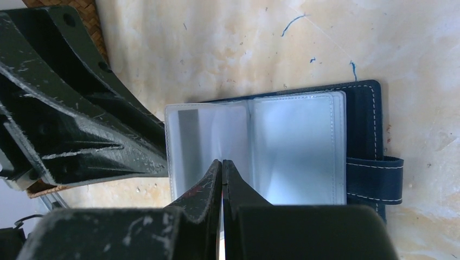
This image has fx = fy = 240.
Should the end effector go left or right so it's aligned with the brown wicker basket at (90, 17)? Left, that's it.
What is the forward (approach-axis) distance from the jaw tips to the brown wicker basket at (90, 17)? Around 0.230 m to go.
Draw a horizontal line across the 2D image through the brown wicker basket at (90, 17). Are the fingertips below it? Yes.
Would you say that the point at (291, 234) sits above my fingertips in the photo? No.
